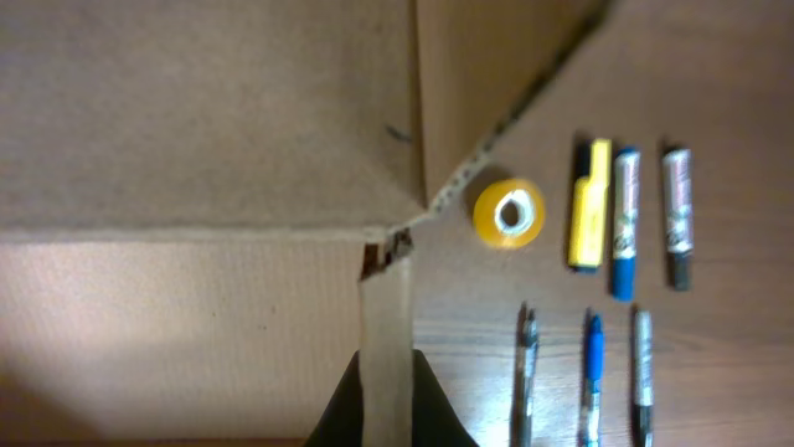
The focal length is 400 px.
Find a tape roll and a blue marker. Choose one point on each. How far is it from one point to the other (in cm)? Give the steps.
Tape roll: at (509, 217), depth ≈ 33.7 cm
Blue marker: at (627, 160), depth ≈ 36.1 cm
Gap across the image ≈ 12.5 cm
Depth gap = 36.1 - 33.7 = 2.4 cm
Straight-line distance = √(gap across the image² + depth gap²) = √(12.5² + 2.4²) = 12.7 cm
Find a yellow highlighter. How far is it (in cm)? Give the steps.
Position in the image: (593, 155)
Edges: (584, 272), (595, 140)
Apparent span = √((595 - 584)² + (272 - 140)²) = 132 px
Actual span ≈ 11.5 cm
Distance from the camera = focal length × actual span / apparent span = 400 × 11.5 / 132 = 34.8 cm
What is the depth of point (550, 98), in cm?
35.5
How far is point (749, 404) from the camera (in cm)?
41.6
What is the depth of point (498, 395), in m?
0.338
